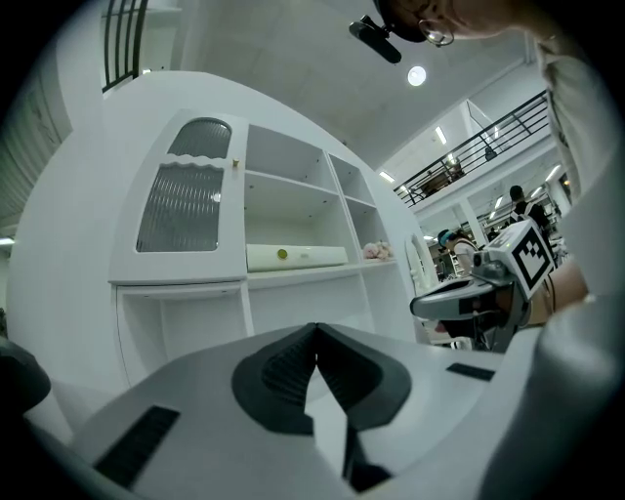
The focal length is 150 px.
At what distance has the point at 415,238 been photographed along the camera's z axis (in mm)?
1580

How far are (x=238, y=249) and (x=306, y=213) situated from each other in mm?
438

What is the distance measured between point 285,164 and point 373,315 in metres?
0.98

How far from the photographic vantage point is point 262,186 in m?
0.46

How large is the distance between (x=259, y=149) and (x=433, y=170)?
5.31 m

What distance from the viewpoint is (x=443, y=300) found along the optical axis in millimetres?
135

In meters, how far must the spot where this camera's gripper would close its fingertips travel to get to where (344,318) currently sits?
0.66

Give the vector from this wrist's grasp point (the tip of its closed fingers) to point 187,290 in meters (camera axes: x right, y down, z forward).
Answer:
(-0.252, 0.025, 0.120)

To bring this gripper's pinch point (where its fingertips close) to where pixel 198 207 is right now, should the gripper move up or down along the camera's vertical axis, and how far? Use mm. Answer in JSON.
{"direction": "up", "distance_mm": 151}

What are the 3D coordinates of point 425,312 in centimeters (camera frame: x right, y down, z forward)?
(14.3, 8.0, 15.3)

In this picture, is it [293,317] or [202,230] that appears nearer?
[202,230]

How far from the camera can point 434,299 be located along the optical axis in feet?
0.48

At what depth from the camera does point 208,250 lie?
26.7 centimetres

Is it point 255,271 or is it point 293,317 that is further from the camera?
point 293,317

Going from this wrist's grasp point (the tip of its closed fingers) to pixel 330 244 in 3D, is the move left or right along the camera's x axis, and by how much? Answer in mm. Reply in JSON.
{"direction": "right", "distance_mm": 70}

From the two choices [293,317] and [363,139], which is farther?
[363,139]

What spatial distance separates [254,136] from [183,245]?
56.4 cm

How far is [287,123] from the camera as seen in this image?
3.439 ft

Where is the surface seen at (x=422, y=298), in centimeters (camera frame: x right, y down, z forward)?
(14.5, 6.4, 16.4)

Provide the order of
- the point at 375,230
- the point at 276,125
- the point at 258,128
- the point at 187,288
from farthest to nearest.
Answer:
the point at 276,125
the point at 375,230
the point at 258,128
the point at 187,288

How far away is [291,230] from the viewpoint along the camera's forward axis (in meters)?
0.68

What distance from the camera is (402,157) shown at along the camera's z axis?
4.42 m

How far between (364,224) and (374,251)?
249 mm

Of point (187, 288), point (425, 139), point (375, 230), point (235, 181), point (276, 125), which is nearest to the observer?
point (187, 288)

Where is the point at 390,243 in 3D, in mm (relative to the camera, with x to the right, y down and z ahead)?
(392, -33, 696)

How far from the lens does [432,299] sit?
0.15 meters

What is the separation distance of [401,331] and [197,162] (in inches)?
41.92
